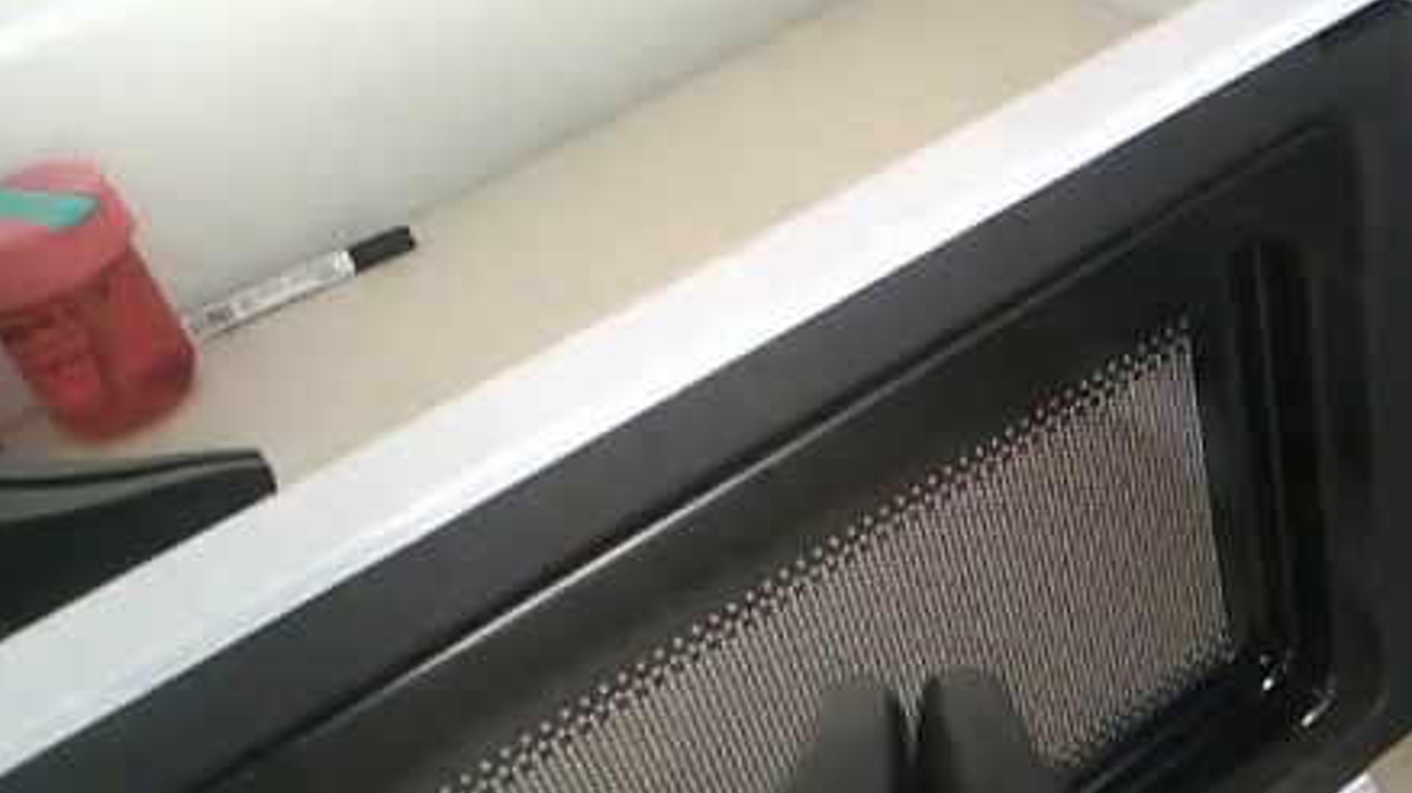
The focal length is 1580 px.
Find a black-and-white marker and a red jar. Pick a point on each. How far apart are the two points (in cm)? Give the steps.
Black-and-white marker: pixel (298, 282), depth ≈ 90.6 cm
Red jar: pixel (43, 288), depth ≈ 76.1 cm
Gap across the image ≈ 6.4 cm
Depth gap = 90.6 - 76.1 = 14.5 cm
Distance = sqrt(gap across the image^2 + depth gap^2) = sqrt(6.4^2 + 14.5^2) = 15.8 cm
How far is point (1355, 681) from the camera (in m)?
0.44
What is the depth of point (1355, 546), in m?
0.41
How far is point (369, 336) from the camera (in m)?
0.86
